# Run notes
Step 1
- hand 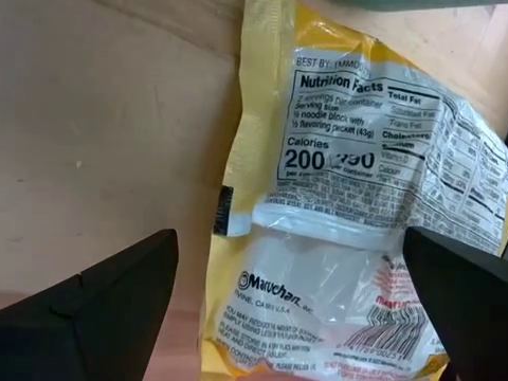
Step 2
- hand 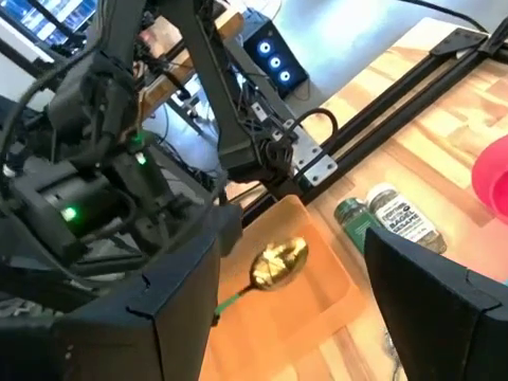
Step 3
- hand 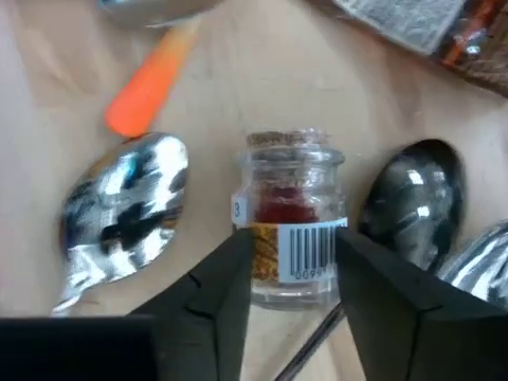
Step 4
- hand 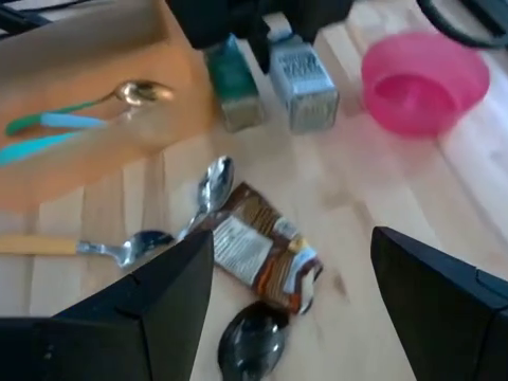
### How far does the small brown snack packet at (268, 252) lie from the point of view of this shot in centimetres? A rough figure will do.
~28 cm

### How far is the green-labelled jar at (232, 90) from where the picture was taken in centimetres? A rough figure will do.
~34 cm

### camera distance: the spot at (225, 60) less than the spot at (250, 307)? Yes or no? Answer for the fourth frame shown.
no

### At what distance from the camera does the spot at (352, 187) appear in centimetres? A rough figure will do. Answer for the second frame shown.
~53 cm

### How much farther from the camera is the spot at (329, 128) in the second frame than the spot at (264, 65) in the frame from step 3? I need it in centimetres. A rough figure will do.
50 cm

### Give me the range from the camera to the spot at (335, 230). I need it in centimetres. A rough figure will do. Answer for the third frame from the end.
~51 cm

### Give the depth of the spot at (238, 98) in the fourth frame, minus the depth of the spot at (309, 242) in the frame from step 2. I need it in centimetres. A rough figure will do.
-19 cm

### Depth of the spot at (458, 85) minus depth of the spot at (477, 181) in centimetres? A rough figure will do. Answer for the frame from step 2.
~13 cm

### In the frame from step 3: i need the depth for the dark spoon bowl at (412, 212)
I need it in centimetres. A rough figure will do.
~13 cm

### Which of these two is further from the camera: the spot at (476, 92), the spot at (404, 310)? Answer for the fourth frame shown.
the spot at (476, 92)

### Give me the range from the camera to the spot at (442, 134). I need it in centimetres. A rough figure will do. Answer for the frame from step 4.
~34 cm

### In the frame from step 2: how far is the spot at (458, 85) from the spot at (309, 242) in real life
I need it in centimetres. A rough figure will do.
~33 cm

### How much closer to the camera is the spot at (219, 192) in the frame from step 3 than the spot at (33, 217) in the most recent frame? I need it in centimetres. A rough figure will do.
20 cm

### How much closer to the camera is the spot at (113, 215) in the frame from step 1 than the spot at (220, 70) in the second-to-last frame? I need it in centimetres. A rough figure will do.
3 cm

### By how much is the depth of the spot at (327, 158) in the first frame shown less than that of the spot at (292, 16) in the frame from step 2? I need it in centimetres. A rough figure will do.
299 cm

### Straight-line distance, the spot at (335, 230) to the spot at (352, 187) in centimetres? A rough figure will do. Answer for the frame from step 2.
~8 cm

